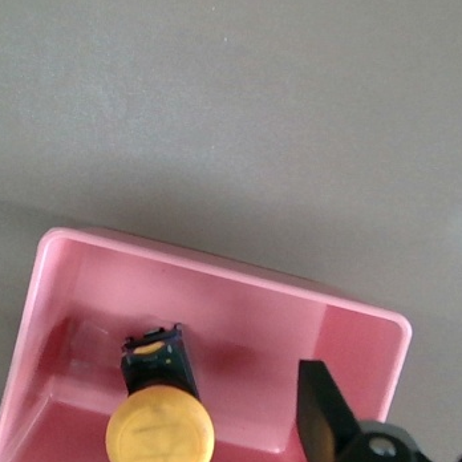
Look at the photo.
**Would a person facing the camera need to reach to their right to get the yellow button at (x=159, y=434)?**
yes

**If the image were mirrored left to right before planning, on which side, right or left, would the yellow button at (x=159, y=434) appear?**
right

